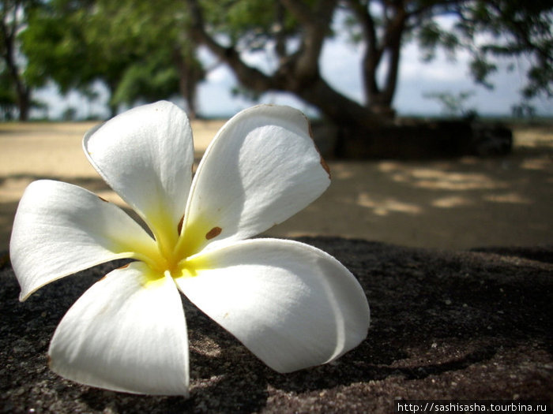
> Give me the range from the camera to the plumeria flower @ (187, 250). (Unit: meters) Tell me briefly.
Along the camera's viewing axis, the plumeria flower @ (187, 250) is 0.164 m out.
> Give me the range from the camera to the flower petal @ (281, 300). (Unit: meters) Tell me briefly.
Along the camera's viewing axis, the flower petal @ (281, 300) is 0.148 m out.
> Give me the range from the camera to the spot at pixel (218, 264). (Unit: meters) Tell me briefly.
Along the camera's viewing axis, the spot at pixel (218, 264) is 0.157 m out.
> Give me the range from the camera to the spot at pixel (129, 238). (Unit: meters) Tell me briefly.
Along the camera's viewing axis, the spot at pixel (129, 238) is 0.163 m out.
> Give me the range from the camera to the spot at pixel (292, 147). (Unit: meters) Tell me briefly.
Along the camera's viewing axis, the spot at pixel (292, 147) is 0.160 m out.
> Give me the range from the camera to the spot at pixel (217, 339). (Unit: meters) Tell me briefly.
Along the camera's viewing axis, the spot at pixel (217, 339) is 0.179 m out.
